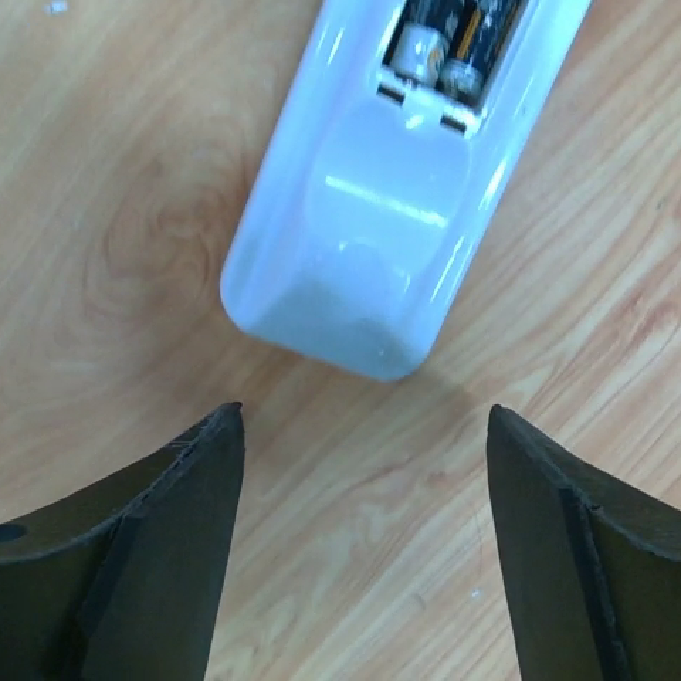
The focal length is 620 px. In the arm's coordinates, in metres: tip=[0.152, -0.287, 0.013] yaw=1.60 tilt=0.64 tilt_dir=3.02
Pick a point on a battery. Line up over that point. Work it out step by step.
Battery: at (461, 78)
Spot straight below the gripper: (360, 406)
Gap right in the picture: about 0.017 m
Gap up in the picture: about 0.076 m
Picture right, in the arm's axes = (cos(yaw), sin(yaw)) = (cos(1.60), sin(1.60)) = (-0.029, 1.000)
Picture up, in the arm's axes = (-sin(yaw), cos(yaw)) = (-1.000, -0.029)
Move = gap right * picture right + gap up * picture up = 0.017 * (-0.029, 1.000) + 0.076 * (-1.000, -0.029) = (-0.076, 0.015) m
Target = tip + move = (0.152, -0.287) + (-0.076, 0.015) = (0.076, -0.272) m
Length of the move = sqrt((-0.076)^2 + 0.015^2) = 0.077 m
Lined up before moving (within 0.02 m)? 0.077 >= 0.02, so no
